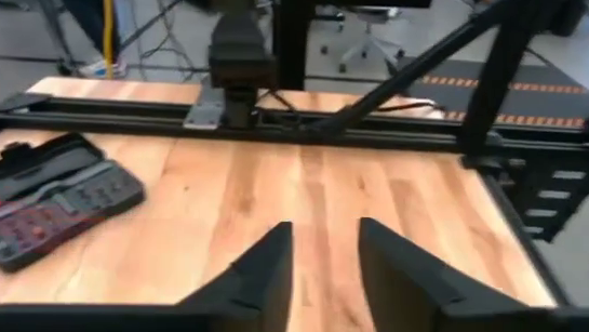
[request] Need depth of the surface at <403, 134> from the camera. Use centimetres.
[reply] I'd say 56.3 centimetres.
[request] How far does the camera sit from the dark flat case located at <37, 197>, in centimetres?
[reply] That's 39.6 centimetres.
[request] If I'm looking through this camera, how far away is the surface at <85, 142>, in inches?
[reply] Somewhere near 19.6 inches.
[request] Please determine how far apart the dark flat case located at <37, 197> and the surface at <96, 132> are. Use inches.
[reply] I get 6.6 inches.
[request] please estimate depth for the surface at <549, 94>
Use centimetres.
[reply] The camera is 248.2 centimetres from the surface at <549, 94>.
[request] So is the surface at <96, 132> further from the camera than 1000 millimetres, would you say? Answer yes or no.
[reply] no
